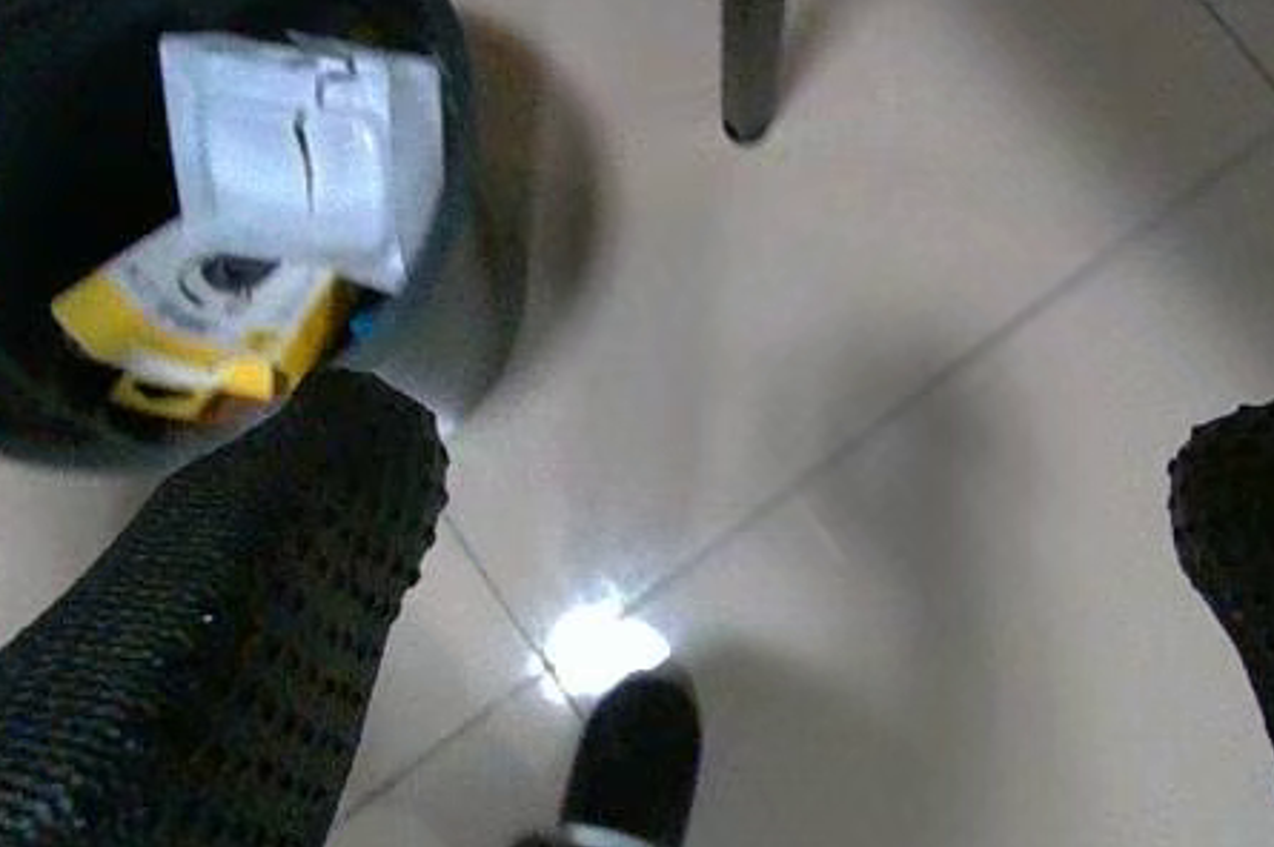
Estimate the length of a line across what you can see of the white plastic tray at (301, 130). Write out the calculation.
Actual size ≈ 10.2 cm
Edges: (297, 261), (304, 38)
Size in the image = √((304 − 297)² + (261 − 38)²) = 223 px
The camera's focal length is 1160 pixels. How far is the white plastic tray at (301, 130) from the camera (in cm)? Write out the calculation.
Distance = focal length × actual size / size in the image = 1160 × 10.2 / 223 = 53.1 cm
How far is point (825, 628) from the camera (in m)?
0.63
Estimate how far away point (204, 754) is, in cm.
6.3
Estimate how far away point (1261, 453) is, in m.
0.09
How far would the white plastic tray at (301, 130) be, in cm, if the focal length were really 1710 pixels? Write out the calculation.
Distance = focal length × actual size / size in the image = 1710 × 10.2 / 223 = 78.2 cm
